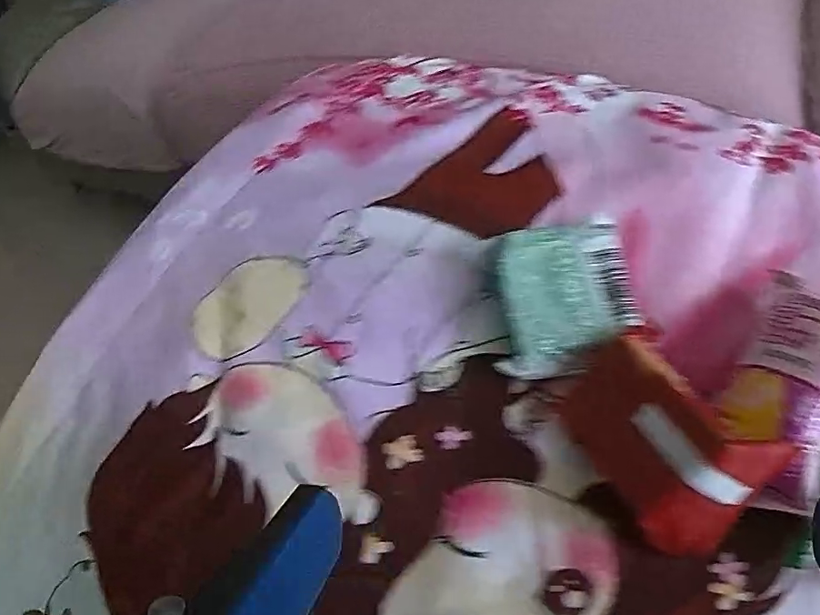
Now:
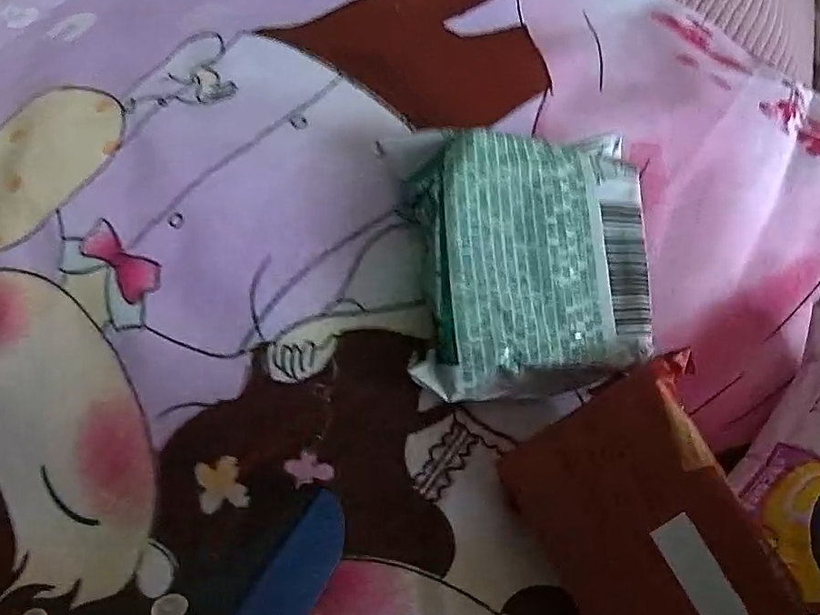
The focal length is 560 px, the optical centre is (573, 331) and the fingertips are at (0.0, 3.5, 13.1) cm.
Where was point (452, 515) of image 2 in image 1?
[540, 447]
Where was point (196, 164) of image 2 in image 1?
[359, 286]
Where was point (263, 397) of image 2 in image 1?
[422, 401]
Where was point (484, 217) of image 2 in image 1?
[524, 278]
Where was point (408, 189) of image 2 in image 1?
[488, 274]
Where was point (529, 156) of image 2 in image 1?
[542, 238]
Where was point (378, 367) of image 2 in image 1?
[485, 373]
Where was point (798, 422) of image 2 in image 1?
[751, 350]
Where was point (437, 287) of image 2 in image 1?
[507, 320]
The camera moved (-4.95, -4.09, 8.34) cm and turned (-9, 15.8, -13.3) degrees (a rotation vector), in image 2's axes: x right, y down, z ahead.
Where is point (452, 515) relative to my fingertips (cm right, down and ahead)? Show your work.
Same point in image 1: (540, 447)
Lens distortion: small
Without the rotation = (540, 447) rotated by (9, -15.8, 13.3) degrees = (364, 332)
Parallax in y = 332 - 515 = -183 px
Pixels from centre = 332 - 331 = 1 px
Depth = (focal length × move down - pixels from centre × move ahead) / parallax = (560 × (-4.09) - 1 × 8.34) / (-183) = (-2290.4 - 8.34) / (-183) = -2298.74 / (-183) = 12.6 cm
Right of the camera ≈ -2.9 cm
Down from the camera ≈ 4.4 cm
Offset = (right, down, depth) - fingertips = (-2.9, 4.4, 12.6) - (0.0, 3.5, 13.1) = (-2.9, 0.9, -0.5) cm
Between the fingers? maybe
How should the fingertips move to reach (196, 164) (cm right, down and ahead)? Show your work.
Same point in image 1: (359, 286)
Lens distortion: too large to triangulate
Depth by eye ≈ 11.8 cm
Right of the camera ≈ -9.9 cm
Down from the camera ≈ -4.4 cm
Offset = (right, down, depth) - fingertips = (-9.9, -4.4, 11.8) - (0.0, 3.5, 13.1) = (-9.9, -7.9, -1.3) cm
Between the fingers? no
